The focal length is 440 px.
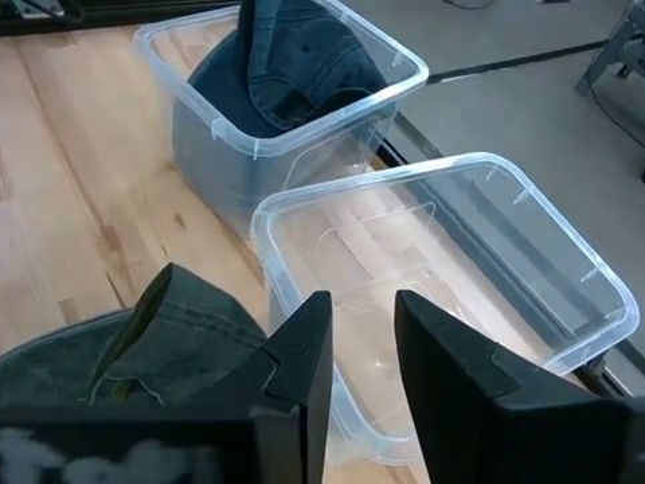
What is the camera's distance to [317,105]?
0.49 m

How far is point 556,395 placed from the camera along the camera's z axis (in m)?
0.06

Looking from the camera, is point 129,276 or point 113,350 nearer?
point 113,350

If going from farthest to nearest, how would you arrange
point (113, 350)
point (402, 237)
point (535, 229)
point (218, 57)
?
point (402, 237), point (218, 57), point (535, 229), point (113, 350)

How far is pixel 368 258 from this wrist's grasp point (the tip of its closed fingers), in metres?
0.38

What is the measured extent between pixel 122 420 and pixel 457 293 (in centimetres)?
47.7

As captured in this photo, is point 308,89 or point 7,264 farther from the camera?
point 308,89

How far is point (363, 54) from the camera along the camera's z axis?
0.48 metres

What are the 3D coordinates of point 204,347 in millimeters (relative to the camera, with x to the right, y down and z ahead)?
(-95, 85, 355)

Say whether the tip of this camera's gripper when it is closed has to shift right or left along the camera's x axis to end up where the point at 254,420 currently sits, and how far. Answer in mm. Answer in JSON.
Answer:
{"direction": "left", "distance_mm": 18}

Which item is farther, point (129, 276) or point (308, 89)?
point (308, 89)

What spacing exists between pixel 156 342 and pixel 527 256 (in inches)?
13.31

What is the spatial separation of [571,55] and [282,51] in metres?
3.33

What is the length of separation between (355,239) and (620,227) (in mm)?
2021

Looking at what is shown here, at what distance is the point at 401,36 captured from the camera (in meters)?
2.68

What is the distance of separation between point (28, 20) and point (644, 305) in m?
2.13

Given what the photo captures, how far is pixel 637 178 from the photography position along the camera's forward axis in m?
2.28

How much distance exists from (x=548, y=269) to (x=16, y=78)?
2.055ft

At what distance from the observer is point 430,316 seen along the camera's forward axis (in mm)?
89

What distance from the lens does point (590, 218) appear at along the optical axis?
200.3 centimetres

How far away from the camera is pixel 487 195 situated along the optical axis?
42.0 cm

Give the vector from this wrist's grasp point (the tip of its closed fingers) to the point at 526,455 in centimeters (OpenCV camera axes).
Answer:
(1.2, 0.7, -5.8)

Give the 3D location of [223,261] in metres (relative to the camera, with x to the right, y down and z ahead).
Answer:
(-0.098, 0.019, 0.440)

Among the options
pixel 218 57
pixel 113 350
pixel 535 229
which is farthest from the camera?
pixel 218 57

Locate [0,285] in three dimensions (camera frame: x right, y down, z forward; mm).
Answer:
(-276, 37, 377)

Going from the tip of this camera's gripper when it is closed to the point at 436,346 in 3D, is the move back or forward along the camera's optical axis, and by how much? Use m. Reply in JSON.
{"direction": "back", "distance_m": 0.031}

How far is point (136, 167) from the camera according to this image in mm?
486
